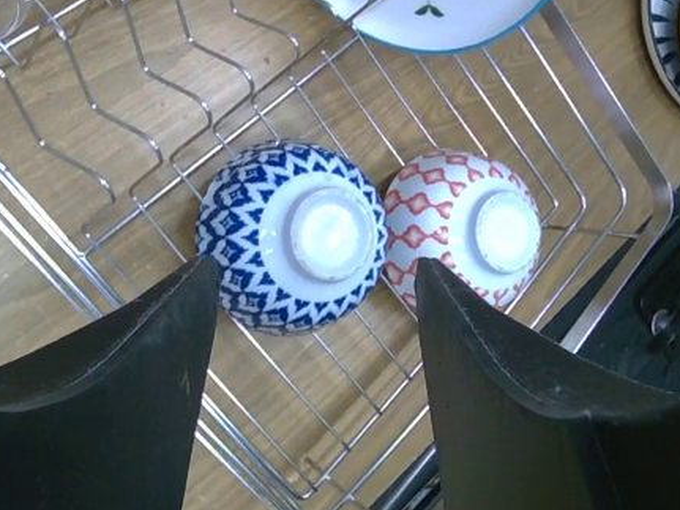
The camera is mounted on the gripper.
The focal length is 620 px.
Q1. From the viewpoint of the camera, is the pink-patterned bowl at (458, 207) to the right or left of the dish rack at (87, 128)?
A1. right

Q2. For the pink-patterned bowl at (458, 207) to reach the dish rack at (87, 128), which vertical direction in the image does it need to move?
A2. up

